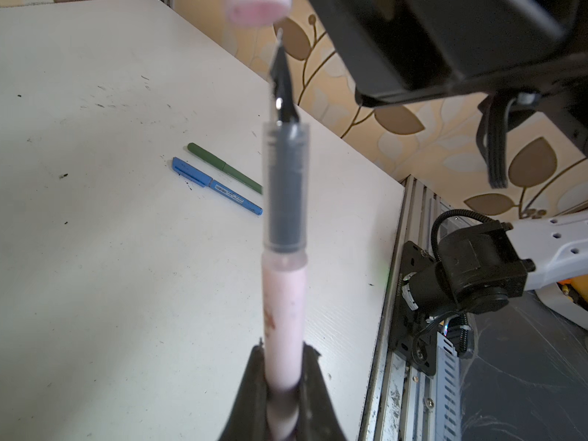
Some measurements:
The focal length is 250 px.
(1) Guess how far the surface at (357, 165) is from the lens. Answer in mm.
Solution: Approximately 533 mm.
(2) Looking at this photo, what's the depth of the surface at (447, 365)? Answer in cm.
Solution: 36.0 cm from the camera.
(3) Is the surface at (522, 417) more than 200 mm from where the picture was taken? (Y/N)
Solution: Y
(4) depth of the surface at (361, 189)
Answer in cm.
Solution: The camera is 49.6 cm from the surface at (361, 189).
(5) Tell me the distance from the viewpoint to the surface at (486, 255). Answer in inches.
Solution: 11.6 in or so.
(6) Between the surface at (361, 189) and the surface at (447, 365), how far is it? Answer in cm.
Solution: The distance is about 29.7 cm.
